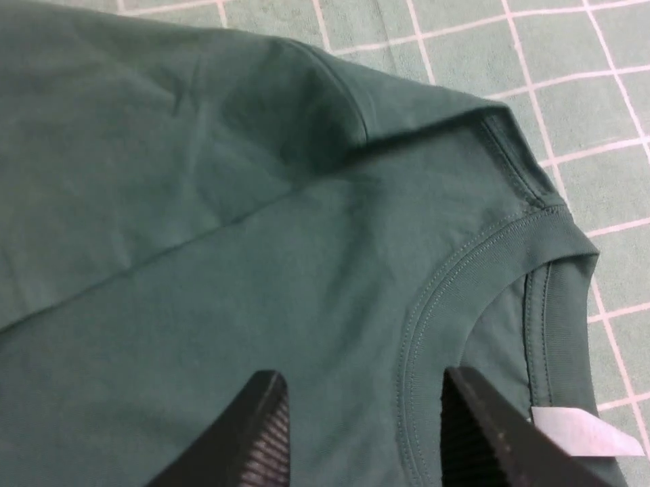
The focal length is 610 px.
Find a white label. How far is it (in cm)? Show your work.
Position in the image: (577, 429)
Edge pixels: (587, 456), (589, 412)
Apparent span = sqrt((589 - 587)^2 + (456 - 412)^2) = 44 px
True span: about 1.9 cm
Distance from the camera = focal length * true span / apparent span = 610 * 1.9 / 44 = 26.3 cm
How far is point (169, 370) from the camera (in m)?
0.27
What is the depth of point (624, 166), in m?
0.31
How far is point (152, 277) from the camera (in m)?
0.28
